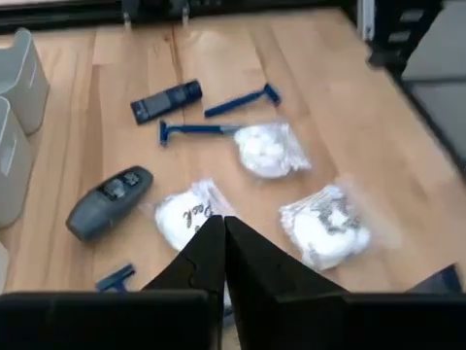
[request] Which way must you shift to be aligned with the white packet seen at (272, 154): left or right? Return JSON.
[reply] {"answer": "right"}
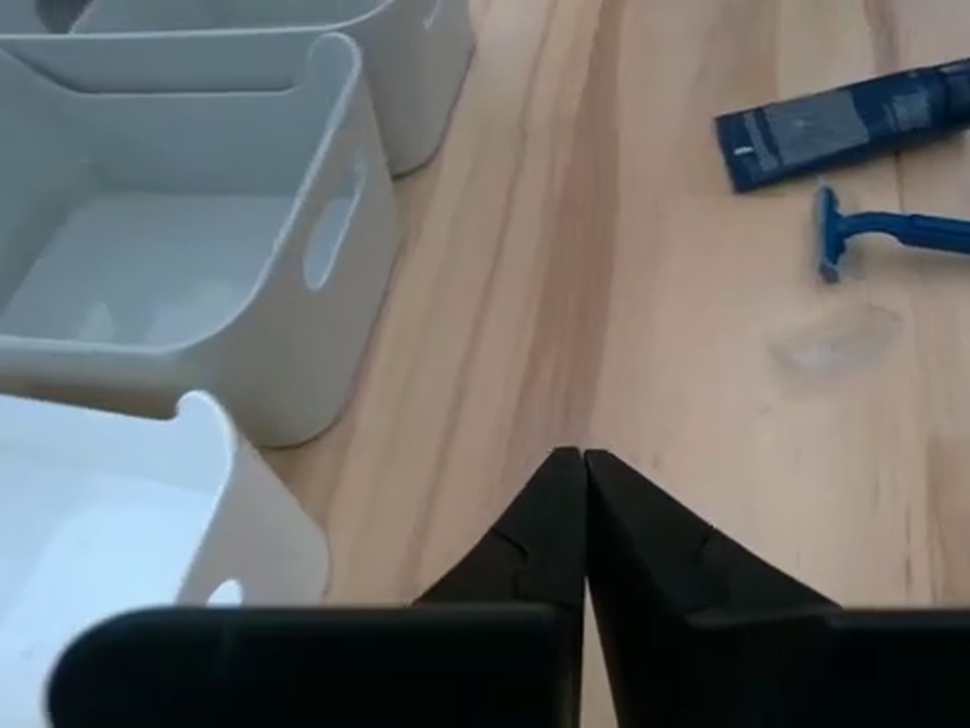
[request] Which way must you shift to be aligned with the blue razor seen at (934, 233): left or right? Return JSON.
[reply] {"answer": "right"}
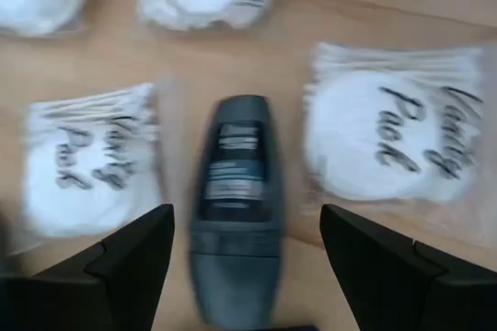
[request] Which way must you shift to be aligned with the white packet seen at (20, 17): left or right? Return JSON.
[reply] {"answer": "left"}
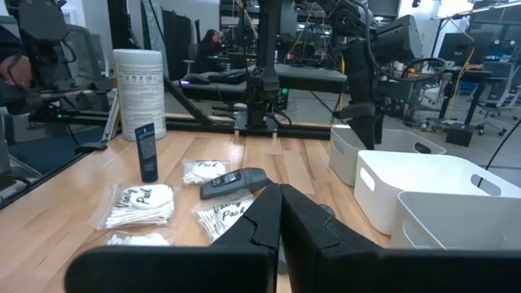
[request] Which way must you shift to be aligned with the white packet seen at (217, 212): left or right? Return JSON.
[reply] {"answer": "left"}
